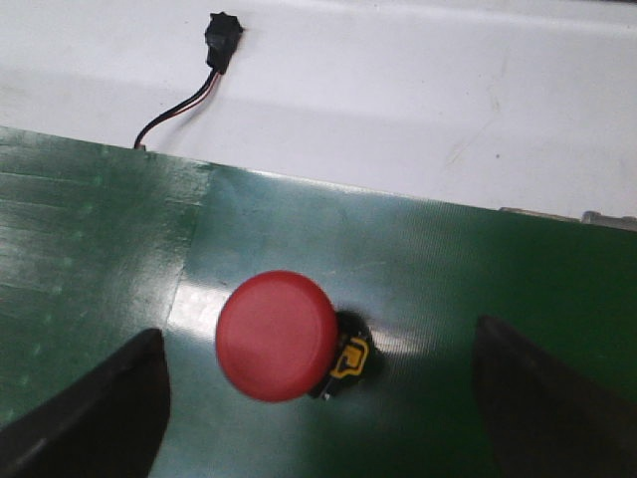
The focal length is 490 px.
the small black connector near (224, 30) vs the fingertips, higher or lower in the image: Higher.
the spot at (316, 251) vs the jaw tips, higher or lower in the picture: Higher.
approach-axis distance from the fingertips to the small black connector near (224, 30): 0.27 m.
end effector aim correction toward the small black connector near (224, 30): Left: 0.07 m, up: 0.08 m.
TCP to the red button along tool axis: 0.02 m.
